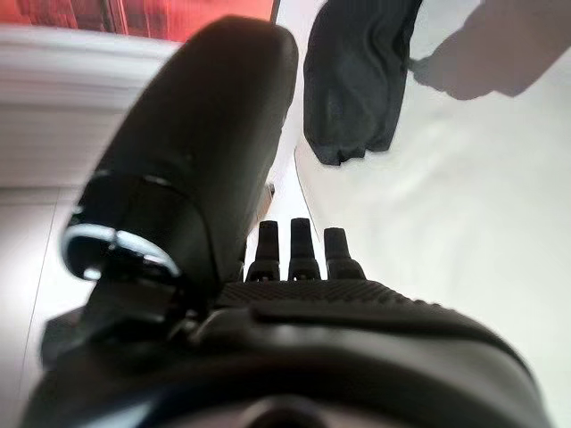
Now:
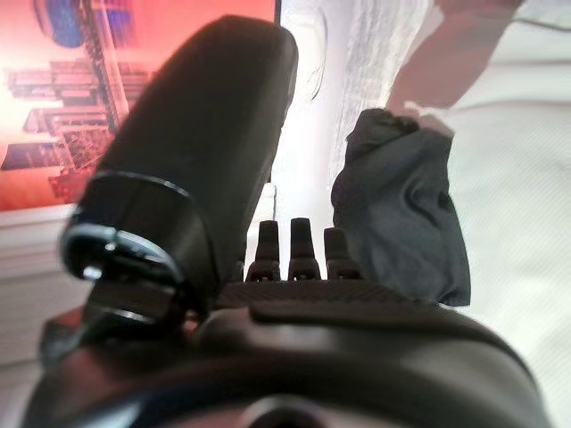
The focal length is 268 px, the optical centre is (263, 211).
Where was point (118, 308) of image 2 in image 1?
on the gripper
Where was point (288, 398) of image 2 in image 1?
on the gripper
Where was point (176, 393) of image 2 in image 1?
on the gripper
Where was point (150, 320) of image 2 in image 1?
on the gripper
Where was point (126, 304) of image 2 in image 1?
on the gripper
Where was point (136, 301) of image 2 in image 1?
on the gripper
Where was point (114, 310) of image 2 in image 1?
on the gripper
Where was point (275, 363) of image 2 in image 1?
on the gripper
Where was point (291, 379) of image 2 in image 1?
on the gripper
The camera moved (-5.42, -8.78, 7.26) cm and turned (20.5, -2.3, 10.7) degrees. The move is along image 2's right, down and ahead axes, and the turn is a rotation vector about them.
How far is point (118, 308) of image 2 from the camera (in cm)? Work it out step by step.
Same point in image 1: it moves with the camera, so can't triangulate
Depth ≈ 5.1 cm
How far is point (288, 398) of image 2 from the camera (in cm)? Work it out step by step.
Same point in image 1: it moves with the camera, so can't triangulate
Depth ≈ 4.5 cm
